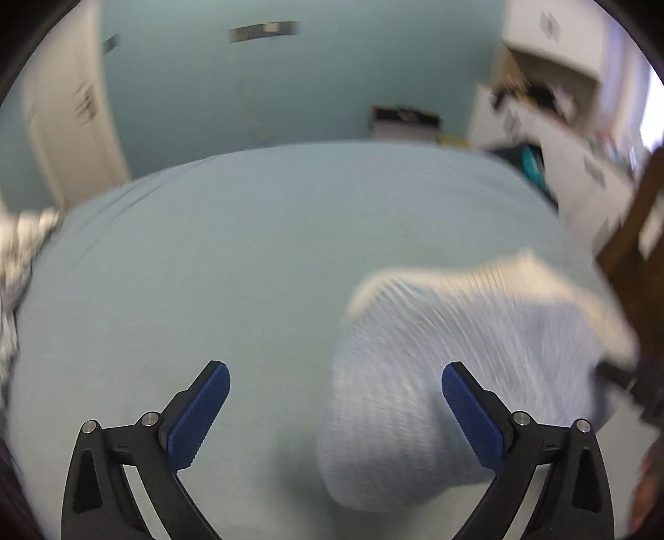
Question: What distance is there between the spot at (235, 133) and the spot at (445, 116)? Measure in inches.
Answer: 53 inches.

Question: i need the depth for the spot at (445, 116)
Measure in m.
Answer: 1.29 metres.

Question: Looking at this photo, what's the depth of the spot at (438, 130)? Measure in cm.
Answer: 130 centimetres.

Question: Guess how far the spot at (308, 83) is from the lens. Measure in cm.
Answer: 110 centimetres.

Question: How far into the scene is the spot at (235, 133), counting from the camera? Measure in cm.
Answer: 126 centimetres.

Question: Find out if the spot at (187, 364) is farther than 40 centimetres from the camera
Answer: No.

